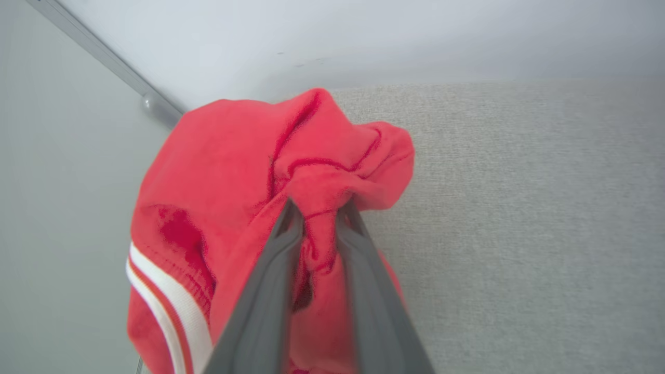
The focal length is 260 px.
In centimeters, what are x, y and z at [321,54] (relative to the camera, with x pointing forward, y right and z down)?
(38.5, -1.5, -19.1)

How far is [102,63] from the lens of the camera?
1.246 feet

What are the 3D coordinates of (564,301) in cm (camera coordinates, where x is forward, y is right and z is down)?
(16.1, 15.6, 8.1)

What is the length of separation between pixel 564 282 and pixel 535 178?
80 mm

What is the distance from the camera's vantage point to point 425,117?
0.248m

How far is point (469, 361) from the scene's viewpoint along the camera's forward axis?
158mm

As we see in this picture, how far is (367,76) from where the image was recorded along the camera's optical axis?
414 mm

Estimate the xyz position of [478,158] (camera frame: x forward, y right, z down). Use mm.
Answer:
(217, 127, -19)

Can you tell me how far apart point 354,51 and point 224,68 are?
8.78 inches

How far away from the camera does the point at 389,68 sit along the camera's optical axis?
0.395m

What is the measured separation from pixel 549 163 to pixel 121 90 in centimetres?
59.1

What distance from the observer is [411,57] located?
373 millimetres

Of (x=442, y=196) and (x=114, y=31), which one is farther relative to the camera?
(x=114, y=31)

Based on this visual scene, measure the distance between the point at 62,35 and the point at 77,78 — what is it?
57 mm

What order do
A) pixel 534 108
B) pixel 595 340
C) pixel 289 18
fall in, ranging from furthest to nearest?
pixel 289 18, pixel 534 108, pixel 595 340

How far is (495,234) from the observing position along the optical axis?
18.7 cm

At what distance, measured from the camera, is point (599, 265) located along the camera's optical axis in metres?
0.166

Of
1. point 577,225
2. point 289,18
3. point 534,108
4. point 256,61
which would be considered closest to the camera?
point 577,225

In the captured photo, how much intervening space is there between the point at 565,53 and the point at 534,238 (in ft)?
1.040

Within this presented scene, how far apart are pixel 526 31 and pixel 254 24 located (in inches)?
14.24

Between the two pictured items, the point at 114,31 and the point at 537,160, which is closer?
the point at 537,160

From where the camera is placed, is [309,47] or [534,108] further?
[309,47]

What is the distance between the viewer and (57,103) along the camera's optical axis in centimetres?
32.8
